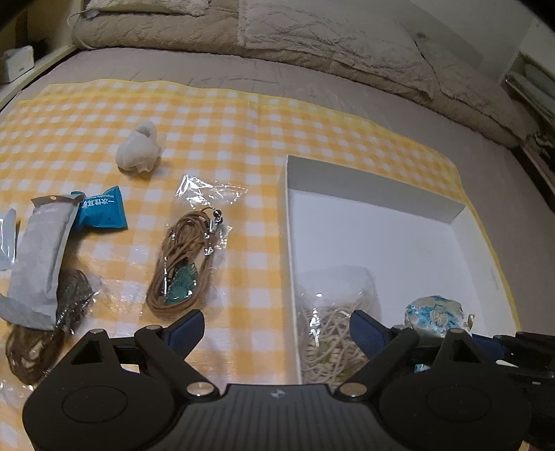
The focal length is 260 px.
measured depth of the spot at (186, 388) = 6.0 centimetres.
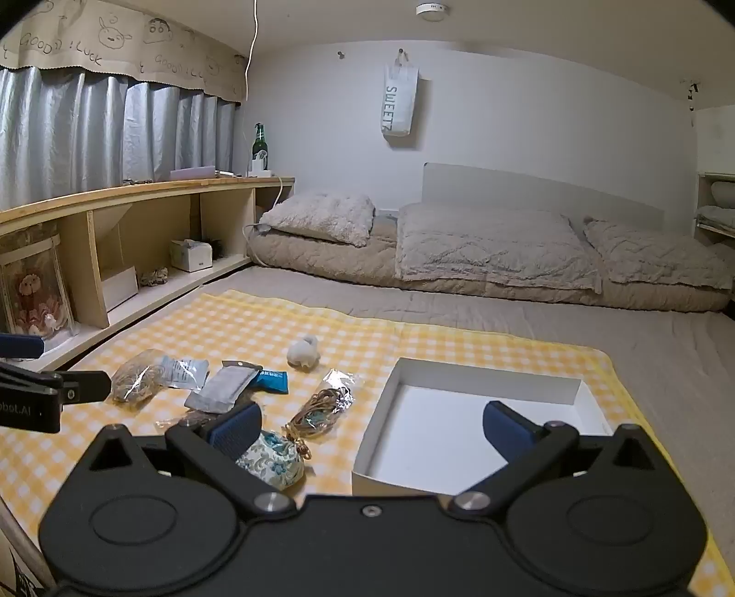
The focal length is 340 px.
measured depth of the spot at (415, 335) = 73.9 centimetres.
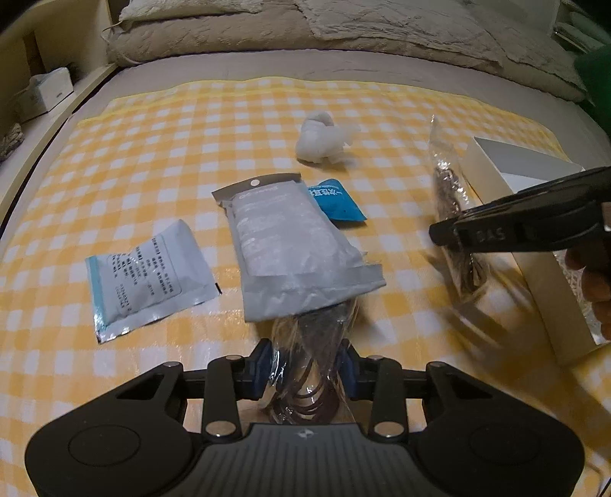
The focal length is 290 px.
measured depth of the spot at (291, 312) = 13.9 centimetres.
